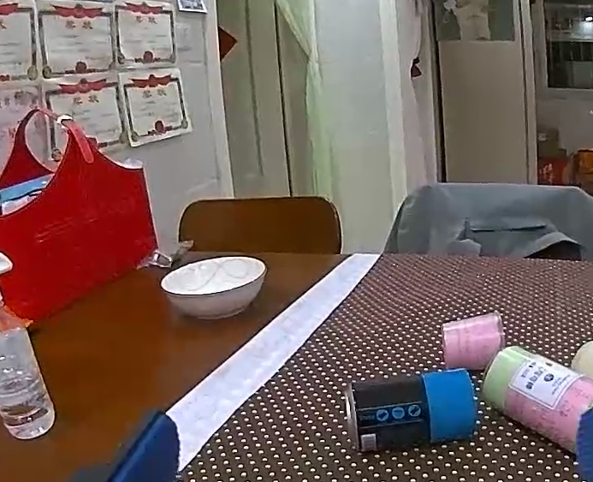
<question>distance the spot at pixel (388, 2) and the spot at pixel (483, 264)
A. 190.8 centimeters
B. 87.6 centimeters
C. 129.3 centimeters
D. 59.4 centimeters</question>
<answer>A.</answer>
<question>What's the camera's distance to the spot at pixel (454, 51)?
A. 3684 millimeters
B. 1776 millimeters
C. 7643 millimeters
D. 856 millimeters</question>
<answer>A.</answer>
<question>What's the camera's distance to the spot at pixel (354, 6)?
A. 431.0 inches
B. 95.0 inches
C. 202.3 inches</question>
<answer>B.</answer>
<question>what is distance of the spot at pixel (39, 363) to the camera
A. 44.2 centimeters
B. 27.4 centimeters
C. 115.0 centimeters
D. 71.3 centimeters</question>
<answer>D.</answer>
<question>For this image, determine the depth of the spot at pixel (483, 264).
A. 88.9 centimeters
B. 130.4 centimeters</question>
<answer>A.</answer>
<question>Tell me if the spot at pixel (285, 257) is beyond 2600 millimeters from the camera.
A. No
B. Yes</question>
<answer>A.</answer>
